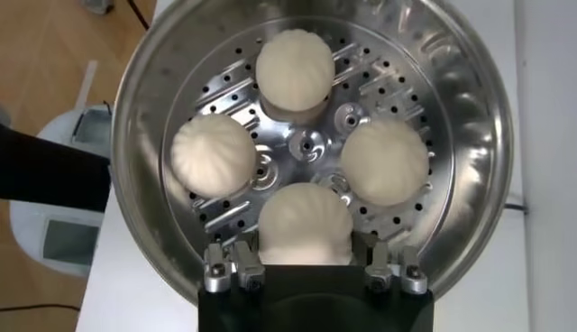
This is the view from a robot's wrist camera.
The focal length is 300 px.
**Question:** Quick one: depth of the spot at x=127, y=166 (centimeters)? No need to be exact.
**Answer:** The camera is 22 centimeters from the spot at x=127, y=166.

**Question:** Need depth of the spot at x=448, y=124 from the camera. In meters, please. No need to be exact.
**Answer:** That's 0.27 meters.

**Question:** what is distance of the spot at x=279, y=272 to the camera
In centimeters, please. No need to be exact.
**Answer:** Maybe 16 centimeters.

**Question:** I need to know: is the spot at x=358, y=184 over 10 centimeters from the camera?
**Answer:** yes

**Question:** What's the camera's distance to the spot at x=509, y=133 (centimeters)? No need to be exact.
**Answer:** I'd say 21 centimeters.

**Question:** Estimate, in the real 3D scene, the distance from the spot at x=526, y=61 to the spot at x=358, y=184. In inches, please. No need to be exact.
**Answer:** Roughly 16 inches in a straight line.

